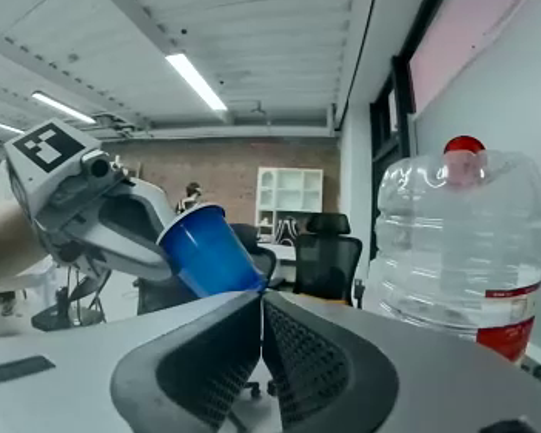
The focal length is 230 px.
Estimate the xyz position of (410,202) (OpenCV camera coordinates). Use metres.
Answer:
(0.185, -0.013, 0.283)

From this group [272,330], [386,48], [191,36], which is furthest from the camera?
[191,36]

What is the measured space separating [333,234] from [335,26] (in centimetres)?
179.8

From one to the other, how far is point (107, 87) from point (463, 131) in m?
4.073

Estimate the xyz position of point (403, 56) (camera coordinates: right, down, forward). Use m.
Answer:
(1.120, -1.282, 1.493)

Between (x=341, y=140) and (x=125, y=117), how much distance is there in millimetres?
3747

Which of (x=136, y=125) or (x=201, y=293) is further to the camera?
(x=136, y=125)

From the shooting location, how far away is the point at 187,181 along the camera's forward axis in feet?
12.988

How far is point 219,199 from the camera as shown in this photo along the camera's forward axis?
152.30 inches

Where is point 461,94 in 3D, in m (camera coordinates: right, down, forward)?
(0.992, -0.581, 0.893)

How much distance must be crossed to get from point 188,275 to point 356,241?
1.681 m

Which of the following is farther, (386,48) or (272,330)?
(386,48)

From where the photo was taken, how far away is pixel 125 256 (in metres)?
0.166

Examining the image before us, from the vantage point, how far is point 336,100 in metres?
3.004

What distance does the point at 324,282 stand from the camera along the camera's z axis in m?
1.732

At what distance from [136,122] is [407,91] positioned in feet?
14.131

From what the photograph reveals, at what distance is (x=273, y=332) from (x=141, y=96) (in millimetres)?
3957

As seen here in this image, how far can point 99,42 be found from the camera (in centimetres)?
168.8

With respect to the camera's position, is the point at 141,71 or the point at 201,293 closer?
the point at 201,293

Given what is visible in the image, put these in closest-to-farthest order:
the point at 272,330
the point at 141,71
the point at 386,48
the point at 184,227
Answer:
the point at 272,330 < the point at 184,227 < the point at 386,48 < the point at 141,71

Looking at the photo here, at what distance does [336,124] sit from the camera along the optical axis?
3292mm

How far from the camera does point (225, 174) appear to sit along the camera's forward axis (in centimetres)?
384.3

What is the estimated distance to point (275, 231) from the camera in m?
3.466
